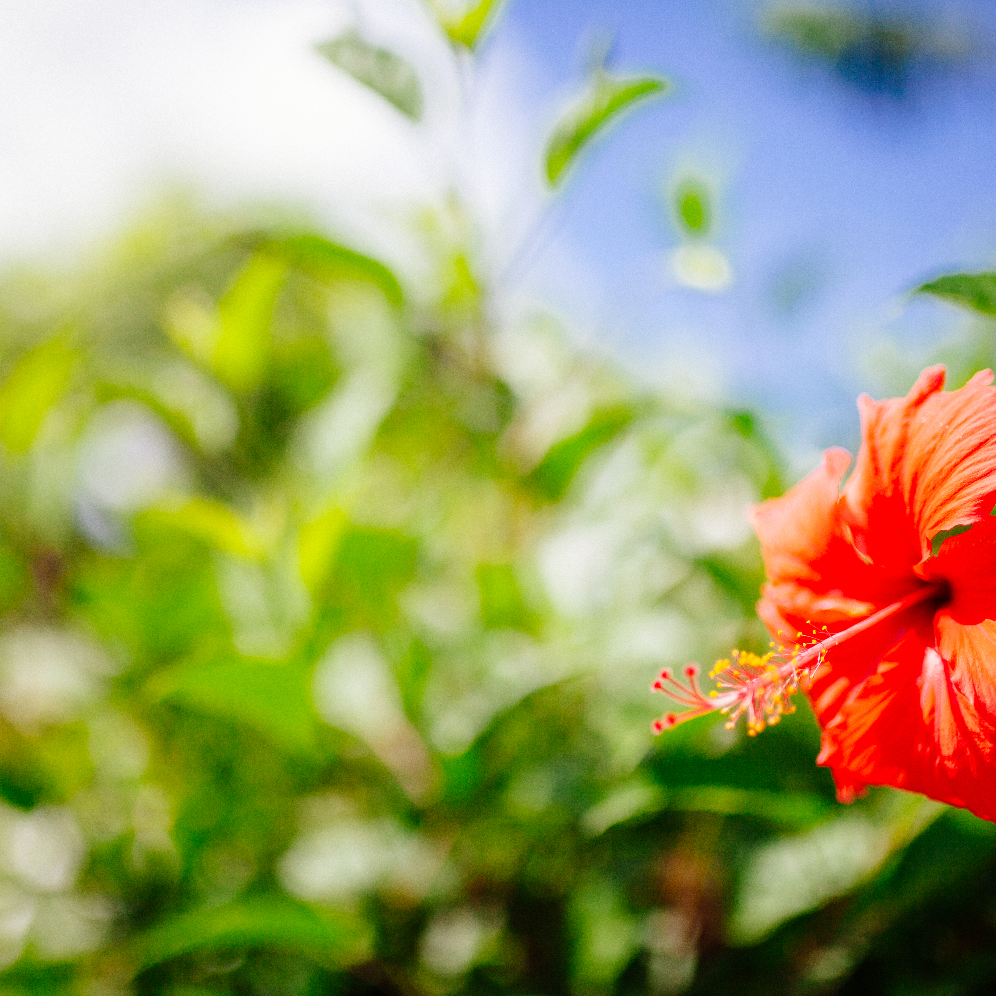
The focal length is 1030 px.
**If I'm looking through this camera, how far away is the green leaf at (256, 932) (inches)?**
roughly 14 inches

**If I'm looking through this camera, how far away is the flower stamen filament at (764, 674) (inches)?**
roughly 10 inches

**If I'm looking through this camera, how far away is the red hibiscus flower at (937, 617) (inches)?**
roughly 9 inches

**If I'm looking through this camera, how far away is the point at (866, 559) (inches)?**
roughly 10 inches

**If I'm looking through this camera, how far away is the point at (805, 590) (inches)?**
roughly 10 inches

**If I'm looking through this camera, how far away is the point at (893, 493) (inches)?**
roughly 9 inches

